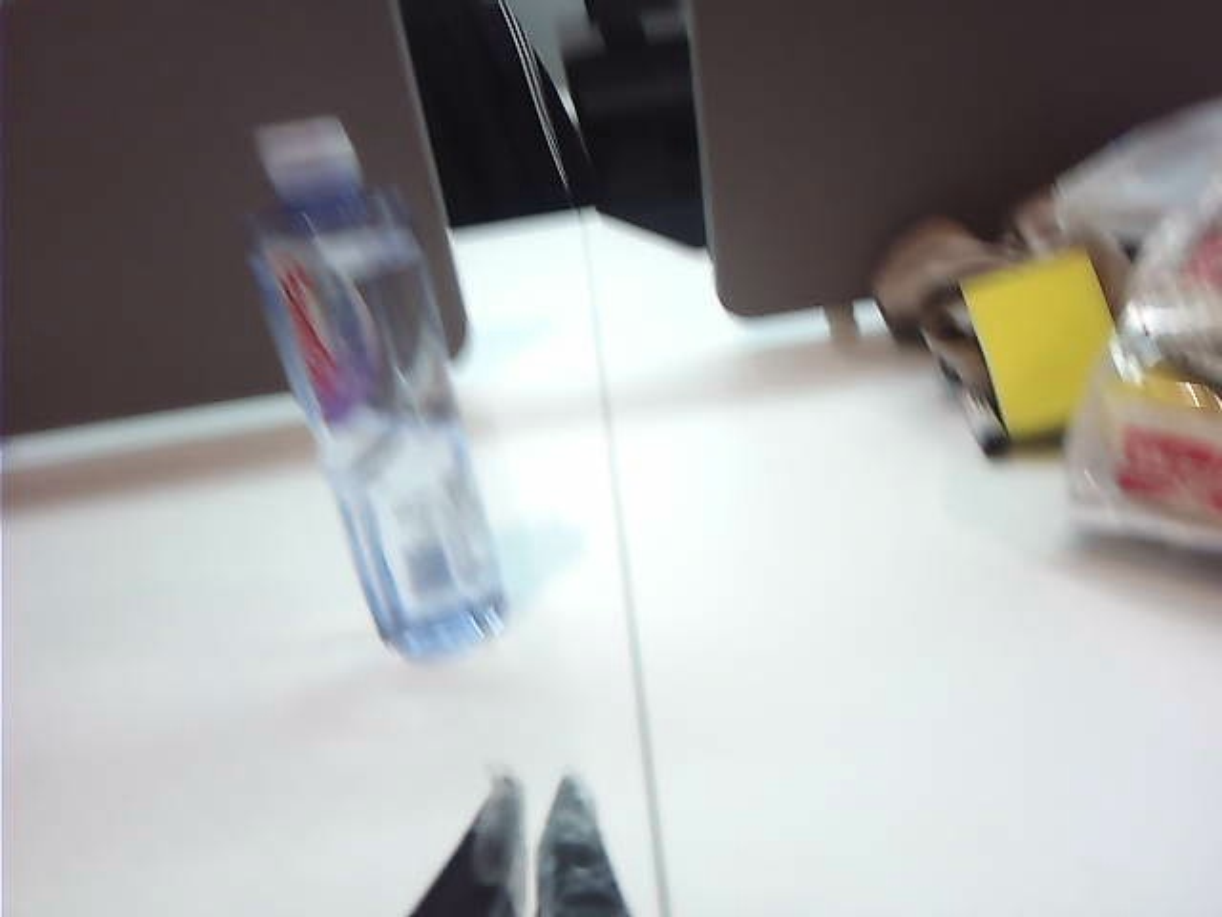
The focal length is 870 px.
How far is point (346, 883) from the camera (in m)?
0.292
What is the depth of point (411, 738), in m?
0.351
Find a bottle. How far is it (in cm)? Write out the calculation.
Location: (382, 421)
Endpoints: (300, 406), (445, 365)
Apparent span = sqrt((445 - 300)^2 + (406 - 365)^2) = 151 px
Actual span: about 6.0 cm
Depth = focal length * actual span / apparent span = 870 * 6.0 / 151 = 34.6 cm
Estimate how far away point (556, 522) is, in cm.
49.6
